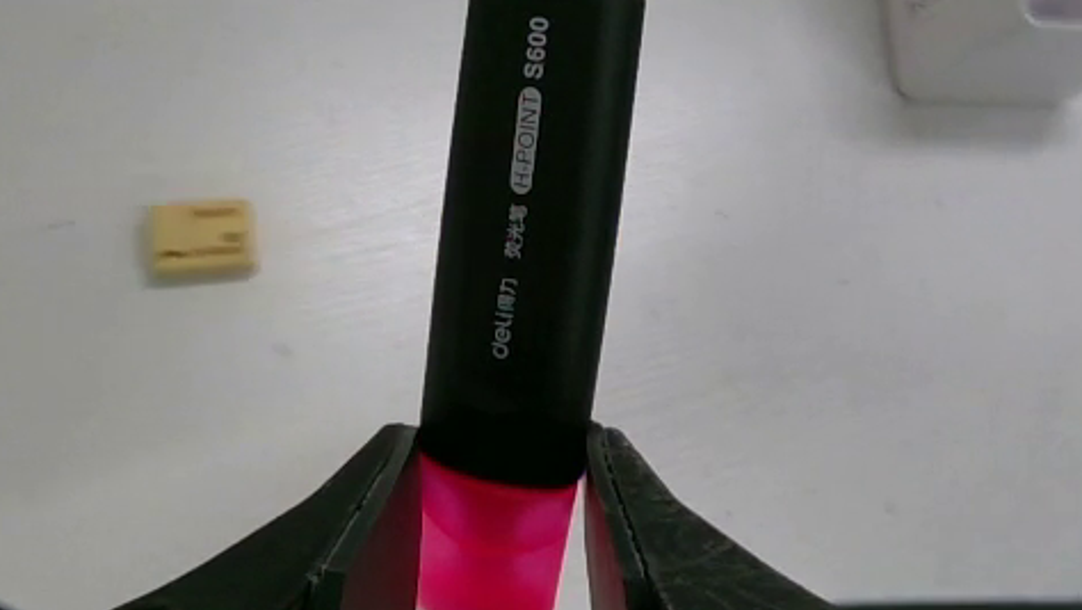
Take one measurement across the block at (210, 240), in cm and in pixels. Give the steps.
True size ~ 3.3 cm
Edges: (147, 245), (254, 237)
Size in the image = sqrt((254 - 147)**2 + (245 - 237)**2) = 107 px
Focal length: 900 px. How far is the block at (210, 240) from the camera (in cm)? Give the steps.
Depth = focal length * true size / size in the image = 900 * 3.3 / 107 = 27.8 cm
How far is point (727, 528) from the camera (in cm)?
33.2
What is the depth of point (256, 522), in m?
0.291
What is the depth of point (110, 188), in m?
0.294
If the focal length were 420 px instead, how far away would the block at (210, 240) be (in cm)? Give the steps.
Depth = focal length * true size / size in the image = 420 * 3.3 / 107 = 13.0 cm
